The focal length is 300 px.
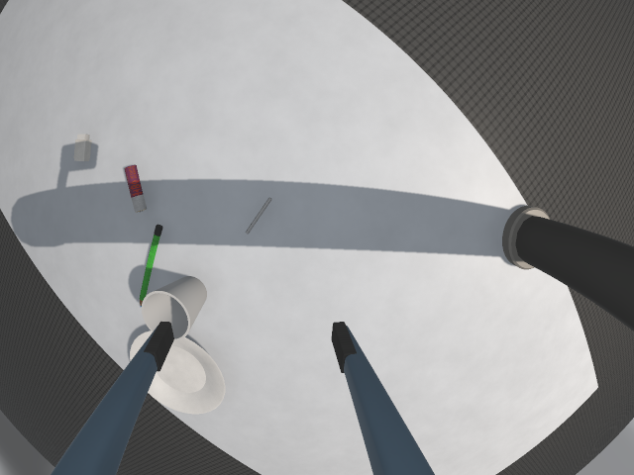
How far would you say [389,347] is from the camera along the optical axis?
407 millimetres

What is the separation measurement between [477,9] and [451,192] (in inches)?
52.56

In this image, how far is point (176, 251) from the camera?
0.381 metres

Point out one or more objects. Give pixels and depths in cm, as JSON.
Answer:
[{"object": "plug", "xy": [82, 147], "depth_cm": 33.3}, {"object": "cup", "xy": [170, 309], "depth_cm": 36.4}, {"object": "battery", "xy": [135, 188], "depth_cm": 34.6}, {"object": "pencil", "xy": [151, 261], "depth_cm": 37.5}, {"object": "plate", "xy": [185, 377], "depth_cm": 42.3}]

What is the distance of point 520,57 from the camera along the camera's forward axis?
1022 millimetres

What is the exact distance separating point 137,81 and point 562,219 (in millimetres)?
1750

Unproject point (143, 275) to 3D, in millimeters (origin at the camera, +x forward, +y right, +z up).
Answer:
(390, -259, -58)

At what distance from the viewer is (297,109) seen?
341 millimetres

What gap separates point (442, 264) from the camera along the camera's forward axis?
1.245 ft

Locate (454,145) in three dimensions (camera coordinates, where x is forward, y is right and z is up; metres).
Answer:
(0.347, 0.179, 0.117)

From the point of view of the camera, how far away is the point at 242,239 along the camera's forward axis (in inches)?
14.81

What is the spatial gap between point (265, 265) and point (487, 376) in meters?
0.420

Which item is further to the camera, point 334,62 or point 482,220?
point 482,220

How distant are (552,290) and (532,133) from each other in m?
1.111

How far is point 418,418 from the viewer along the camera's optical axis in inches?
17.26

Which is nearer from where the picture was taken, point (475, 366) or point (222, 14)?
point (222, 14)

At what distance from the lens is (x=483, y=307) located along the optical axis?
15.45 inches
